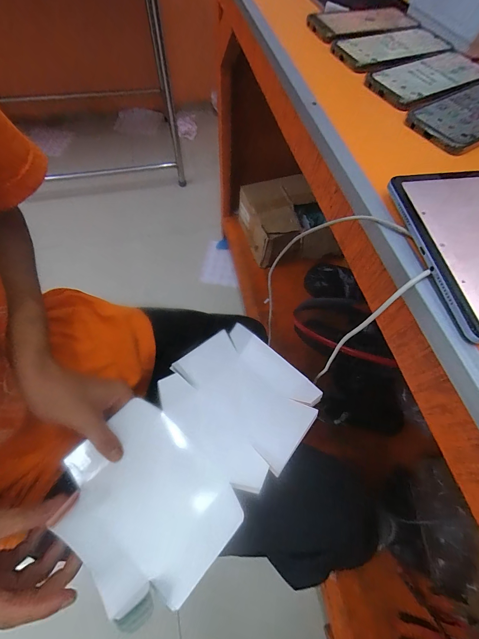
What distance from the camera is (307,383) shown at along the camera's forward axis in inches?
15.84

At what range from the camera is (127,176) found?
50.84 inches

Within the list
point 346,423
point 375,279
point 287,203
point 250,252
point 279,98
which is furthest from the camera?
point 250,252

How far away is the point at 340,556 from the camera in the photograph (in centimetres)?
67.2

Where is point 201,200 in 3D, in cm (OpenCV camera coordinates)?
(-18.5, -58.3, 135.8)

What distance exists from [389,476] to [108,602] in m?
0.717

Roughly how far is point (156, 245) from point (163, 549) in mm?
1164

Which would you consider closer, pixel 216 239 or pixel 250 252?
pixel 250 252

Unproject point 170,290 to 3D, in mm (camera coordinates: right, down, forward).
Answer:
(-309, -131, 1244)

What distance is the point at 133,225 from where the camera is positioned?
4.076 ft

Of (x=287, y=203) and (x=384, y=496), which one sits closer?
(x=384, y=496)

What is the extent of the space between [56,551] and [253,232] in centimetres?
96.0

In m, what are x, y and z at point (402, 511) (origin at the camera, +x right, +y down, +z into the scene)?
(0.399, 0.469, 0.677)

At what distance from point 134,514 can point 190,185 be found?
1427 mm

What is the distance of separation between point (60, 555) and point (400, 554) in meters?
0.761

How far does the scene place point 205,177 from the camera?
1.441 metres

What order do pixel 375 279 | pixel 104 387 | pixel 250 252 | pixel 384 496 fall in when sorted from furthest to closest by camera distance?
1. pixel 250 252
2. pixel 384 496
3. pixel 104 387
4. pixel 375 279

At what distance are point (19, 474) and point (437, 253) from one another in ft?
1.554

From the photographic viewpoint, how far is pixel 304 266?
101.6 cm

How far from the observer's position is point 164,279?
4.054ft

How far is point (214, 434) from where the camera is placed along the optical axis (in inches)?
13.12

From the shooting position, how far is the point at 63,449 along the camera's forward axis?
1.101 feet

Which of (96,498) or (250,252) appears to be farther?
(250,252)
